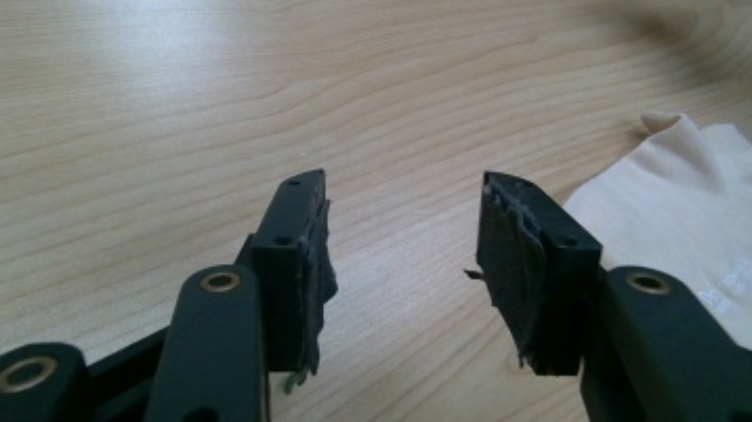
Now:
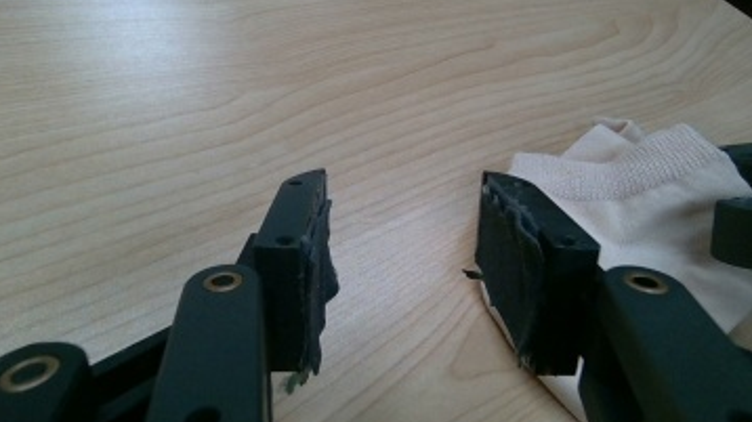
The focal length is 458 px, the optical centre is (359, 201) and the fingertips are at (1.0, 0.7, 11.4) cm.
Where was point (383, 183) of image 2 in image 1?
[432, 175]
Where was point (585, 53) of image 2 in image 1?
[629, 47]
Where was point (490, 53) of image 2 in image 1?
[534, 46]
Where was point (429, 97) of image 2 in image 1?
[474, 90]
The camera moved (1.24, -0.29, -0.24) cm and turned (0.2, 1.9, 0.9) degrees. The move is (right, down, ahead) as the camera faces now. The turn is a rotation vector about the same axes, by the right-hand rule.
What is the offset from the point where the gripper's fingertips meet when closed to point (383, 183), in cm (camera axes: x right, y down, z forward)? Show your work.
In image 1: (432, 175)
Lens distortion: small
With the camera's turn undone = (432, 175) rotated by (-0.2, -1.9, -0.9) degrees = (416, 176)
Parallax in x = 416 - 383 = 33 px
Pixels from centre = 416 - 359 = 57 px
Depth = (focal length * move right - pixels from centre * move ahead) / parallax = (458 * 1.24 - 57 * (-0.24)) / 33 = (567.92 - (-13.68)) / 33 = 581.6 / 33 = 17.6 cm
Right of the camera = (x - centre x) * depth / focal length = (383 - 359) * 17.6 / 458 = 0.9 cm
Down from the camera = (y - centre y) * depth / focal length = (183 - 201) * 17.6 / 458 = -0.7 cm
From the fingertips = (right, down, depth) - fingertips = (0.9, -0.7, 17.6) - (1.0, 0.7, 11.4) = (-0.1, -1.4, 6.2) cm
Between the fingers? no
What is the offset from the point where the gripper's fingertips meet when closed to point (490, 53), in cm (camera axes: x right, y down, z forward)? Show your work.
In image 1: (534, 46)
Lens distortion: small
With the camera's turn undone = (534, 46) rotated by (-0.2, -1.9, -0.9) degrees = (514, 47)
Parallax in x = 514 - 490 = 24 px
Pixels from centre = 514 - 359 = 155 px
Depth = (focal length * move right - pixels from centre * move ahead) / parallax = (458 * 1.24 - 155 * (-0.24)) / 24 = (567.92 - (-37.2)) / 24 = 605.12 / 24 = 25.2 cm
Right of the camera = (x - centre x) * depth / focal length = (490 - 359) * 25.2 / 458 = 7.2 cm
Down from the camera = (y - centre y) * depth / focal length = (53 - 201) * 25.2 / 458 = -8.1 cm
From the fingertips = (right, down, depth) - fingertips = (7.2, -8.1, 25.2) - (1.0, 0.7, 11.4) = (6.2, -8.8, 13.8) cm
Between the fingers? no
